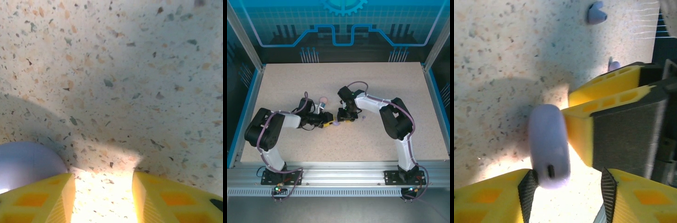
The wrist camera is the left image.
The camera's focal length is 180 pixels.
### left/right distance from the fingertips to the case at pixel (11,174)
4.0 centimeters left

